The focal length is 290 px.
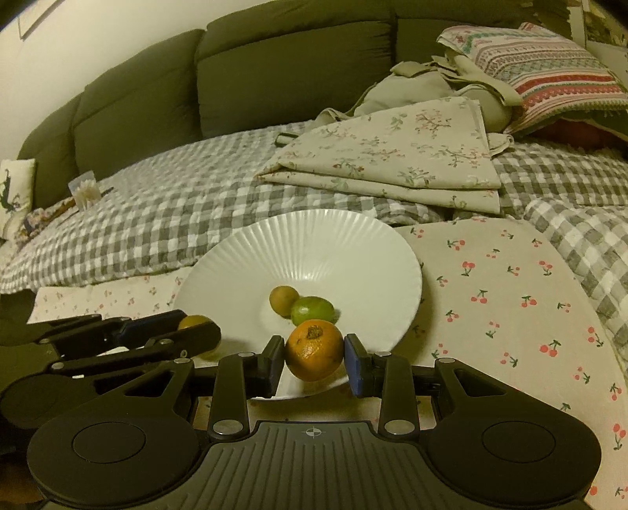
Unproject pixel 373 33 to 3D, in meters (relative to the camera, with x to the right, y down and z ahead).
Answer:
(0.151, -0.612, 0.560)

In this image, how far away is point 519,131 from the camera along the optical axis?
345 millimetres

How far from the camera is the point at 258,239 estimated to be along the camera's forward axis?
30.7 centimetres

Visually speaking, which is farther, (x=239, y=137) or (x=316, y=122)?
(x=239, y=137)

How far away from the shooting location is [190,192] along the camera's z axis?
38.5 centimetres

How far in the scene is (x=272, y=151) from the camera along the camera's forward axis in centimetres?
49.4

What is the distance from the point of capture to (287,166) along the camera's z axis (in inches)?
13.31

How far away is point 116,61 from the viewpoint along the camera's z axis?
744 millimetres

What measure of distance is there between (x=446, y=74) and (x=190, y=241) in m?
0.538

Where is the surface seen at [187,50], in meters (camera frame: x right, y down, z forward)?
(-0.409, -0.703, 0.669)

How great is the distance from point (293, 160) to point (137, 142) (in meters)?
0.731

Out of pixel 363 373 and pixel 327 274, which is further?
pixel 327 274

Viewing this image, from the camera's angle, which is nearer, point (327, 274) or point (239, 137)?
point (327, 274)

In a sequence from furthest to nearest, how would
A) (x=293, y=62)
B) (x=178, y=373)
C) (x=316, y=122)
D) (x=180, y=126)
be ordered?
(x=180, y=126), (x=293, y=62), (x=316, y=122), (x=178, y=373)

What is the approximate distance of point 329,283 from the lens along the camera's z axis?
0.892 ft

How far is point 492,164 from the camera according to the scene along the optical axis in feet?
0.938

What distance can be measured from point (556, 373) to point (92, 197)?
2.673ft

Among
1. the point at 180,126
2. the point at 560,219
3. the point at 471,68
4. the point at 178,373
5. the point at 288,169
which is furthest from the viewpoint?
the point at 180,126

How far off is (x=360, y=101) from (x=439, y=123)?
30.6 centimetres

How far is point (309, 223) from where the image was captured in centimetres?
30.5

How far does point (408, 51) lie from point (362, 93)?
0.638 feet

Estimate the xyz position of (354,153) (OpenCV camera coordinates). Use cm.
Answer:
(5.1, -15.7, 36.4)

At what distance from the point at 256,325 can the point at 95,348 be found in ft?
0.458
